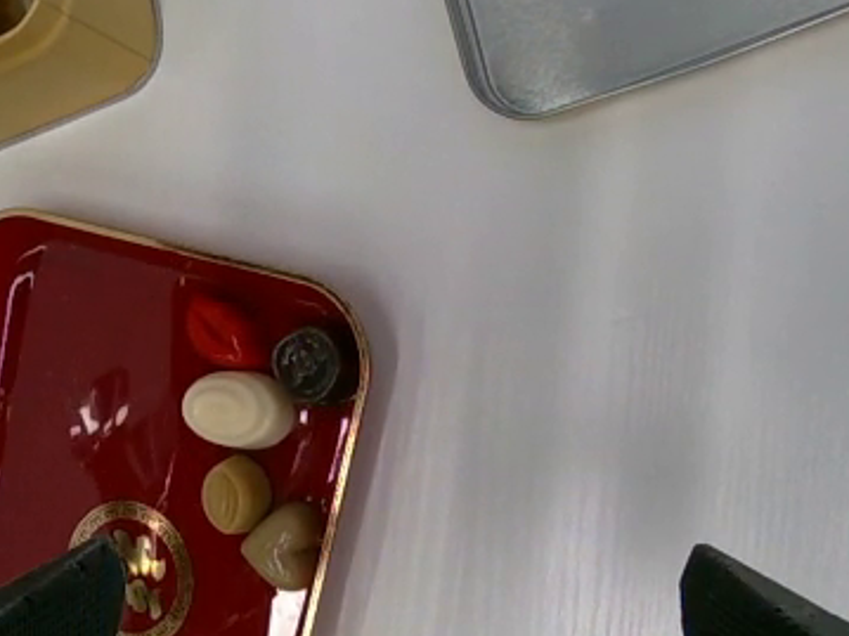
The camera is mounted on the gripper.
Left or right: which direction should I push the gold box seen at column 83, row 46 to widen its gap from the photo's centre line?
[A] left
[B] right
=> [A] left
Splitting the photo down the middle, which half would be wrong to throw away if the part of the red tray seen at column 62, row 443 is needed, right or left?
[A] left
[B] right
=> [A] left
If the gold box seen at column 83, row 46 were pushed sideways toward the image's middle, would it go left or right?
[A] right
[B] left
=> [A] right
If an object at the centre and the red tray seen at column 62, row 443 were listed from right to left, would the red tray seen at column 62, row 443 be listed before or after the centre object?
[A] after
[B] before
=> [A] after
